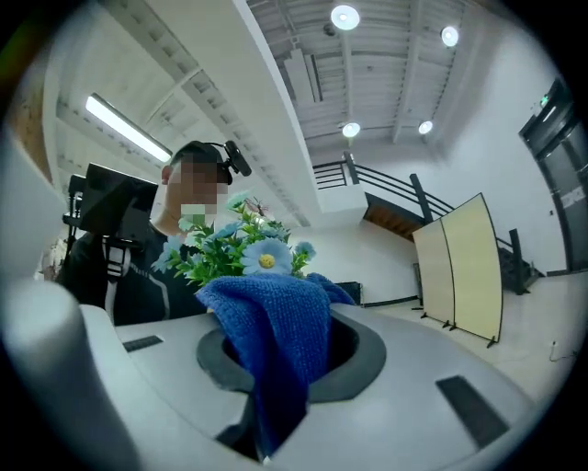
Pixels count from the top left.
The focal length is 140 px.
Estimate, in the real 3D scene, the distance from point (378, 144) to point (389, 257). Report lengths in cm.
430 cm.

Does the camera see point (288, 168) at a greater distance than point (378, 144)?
No.

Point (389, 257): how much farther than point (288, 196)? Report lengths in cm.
49 cm.

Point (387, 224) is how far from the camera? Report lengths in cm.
364 cm.

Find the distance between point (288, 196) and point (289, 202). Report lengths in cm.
28 cm.

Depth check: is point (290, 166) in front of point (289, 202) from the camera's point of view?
Yes.

